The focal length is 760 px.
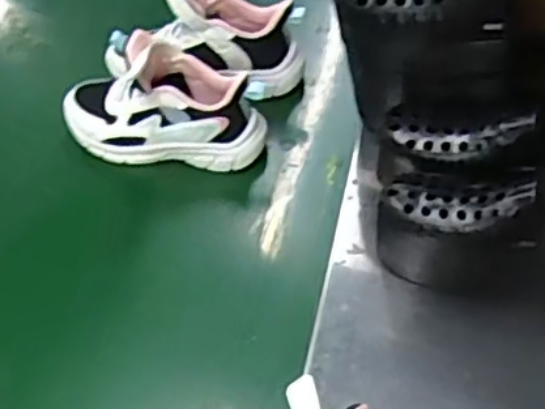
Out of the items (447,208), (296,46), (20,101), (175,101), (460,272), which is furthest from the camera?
(20,101)

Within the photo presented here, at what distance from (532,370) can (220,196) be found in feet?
1.200

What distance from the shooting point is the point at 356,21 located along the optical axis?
0.663 m

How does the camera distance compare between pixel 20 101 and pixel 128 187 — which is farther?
pixel 20 101

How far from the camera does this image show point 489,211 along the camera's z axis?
0.602 m

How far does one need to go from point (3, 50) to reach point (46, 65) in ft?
0.195

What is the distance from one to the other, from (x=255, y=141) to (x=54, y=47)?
357 millimetres

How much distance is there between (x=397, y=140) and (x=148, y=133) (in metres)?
0.275

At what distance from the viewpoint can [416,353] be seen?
666 millimetres

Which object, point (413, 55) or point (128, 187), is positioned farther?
point (128, 187)

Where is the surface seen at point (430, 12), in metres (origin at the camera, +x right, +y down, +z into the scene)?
(0.126, -0.153, 0.630)

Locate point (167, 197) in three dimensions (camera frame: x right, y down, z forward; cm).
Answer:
(-11.5, -0.7, 82.6)

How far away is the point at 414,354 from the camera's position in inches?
26.17

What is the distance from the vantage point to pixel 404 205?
0.633 m

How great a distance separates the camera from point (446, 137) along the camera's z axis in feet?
2.198

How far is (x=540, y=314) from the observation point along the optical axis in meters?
0.685

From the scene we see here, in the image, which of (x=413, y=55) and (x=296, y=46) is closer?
(x=413, y=55)

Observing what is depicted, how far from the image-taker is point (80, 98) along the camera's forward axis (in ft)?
2.786

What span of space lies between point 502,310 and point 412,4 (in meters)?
0.276

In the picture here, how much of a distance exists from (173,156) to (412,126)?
0.271m

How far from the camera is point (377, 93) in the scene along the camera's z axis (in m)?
0.780

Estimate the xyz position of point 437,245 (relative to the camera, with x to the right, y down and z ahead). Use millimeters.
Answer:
(135, 34, 634)

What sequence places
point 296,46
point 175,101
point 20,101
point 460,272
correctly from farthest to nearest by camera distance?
point 20,101 > point 296,46 > point 175,101 > point 460,272
